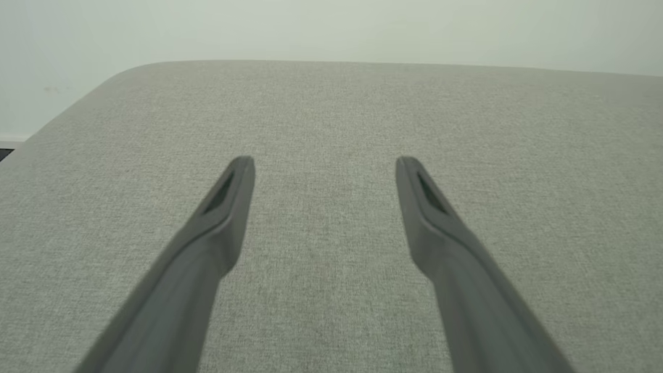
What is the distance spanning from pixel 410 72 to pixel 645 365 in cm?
36.0

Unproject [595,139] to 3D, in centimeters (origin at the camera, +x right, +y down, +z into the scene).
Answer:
(25.3, -4.5, 34.1)

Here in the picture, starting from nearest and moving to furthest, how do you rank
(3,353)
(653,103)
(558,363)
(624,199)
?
(558,363), (3,353), (624,199), (653,103)

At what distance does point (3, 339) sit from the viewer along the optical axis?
19.3 cm

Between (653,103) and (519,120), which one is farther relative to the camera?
(653,103)

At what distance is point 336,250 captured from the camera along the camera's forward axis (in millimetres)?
242

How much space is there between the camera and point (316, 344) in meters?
0.206

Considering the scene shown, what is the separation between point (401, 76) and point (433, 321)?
1.030ft

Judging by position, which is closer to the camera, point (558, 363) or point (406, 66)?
point (558, 363)

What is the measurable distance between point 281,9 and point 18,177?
0.461m

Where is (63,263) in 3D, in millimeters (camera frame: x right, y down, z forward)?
(-177, 52, 226)

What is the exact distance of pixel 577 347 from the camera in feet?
0.700

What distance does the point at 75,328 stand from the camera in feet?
0.656

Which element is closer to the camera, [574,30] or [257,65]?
[257,65]

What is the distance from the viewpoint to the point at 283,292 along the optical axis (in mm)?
222

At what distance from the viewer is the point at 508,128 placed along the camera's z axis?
34.8cm

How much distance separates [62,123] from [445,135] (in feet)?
1.290

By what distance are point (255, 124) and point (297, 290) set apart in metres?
0.178

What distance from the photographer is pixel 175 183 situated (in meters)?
0.278

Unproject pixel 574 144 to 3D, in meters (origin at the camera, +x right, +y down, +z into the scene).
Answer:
(0.226, -0.039, 0.334)

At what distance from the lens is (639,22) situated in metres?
0.604

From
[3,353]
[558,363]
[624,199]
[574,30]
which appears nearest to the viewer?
[558,363]

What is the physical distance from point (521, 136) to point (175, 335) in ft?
1.157
